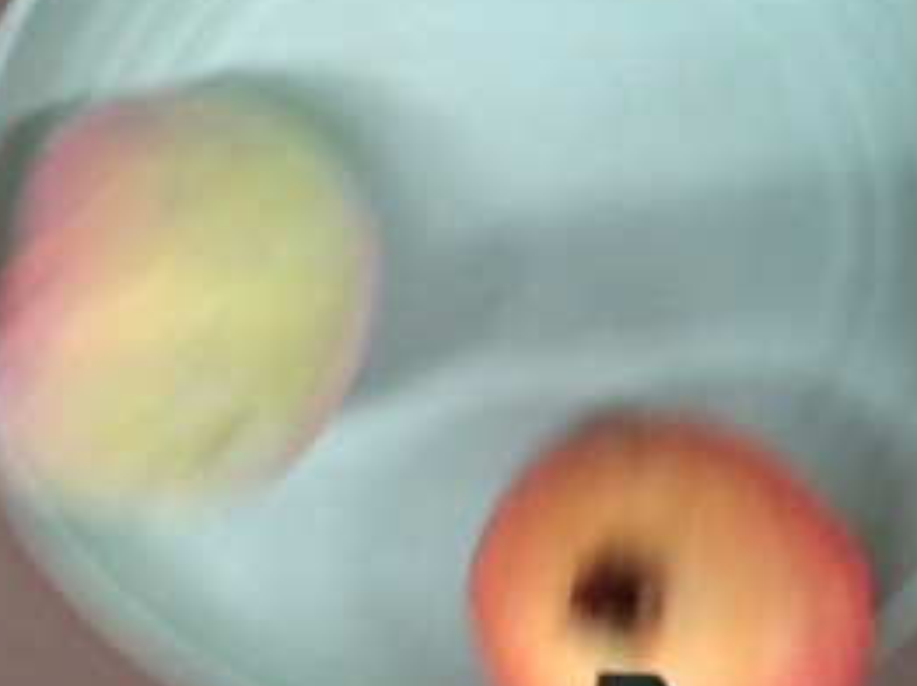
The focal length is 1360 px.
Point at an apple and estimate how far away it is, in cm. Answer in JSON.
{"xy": [663, 547], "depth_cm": 24.2}
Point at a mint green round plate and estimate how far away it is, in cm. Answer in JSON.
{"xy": [694, 96], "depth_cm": 27.8}
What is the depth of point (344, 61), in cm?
28.0
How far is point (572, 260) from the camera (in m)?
0.292
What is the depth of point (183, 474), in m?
0.237
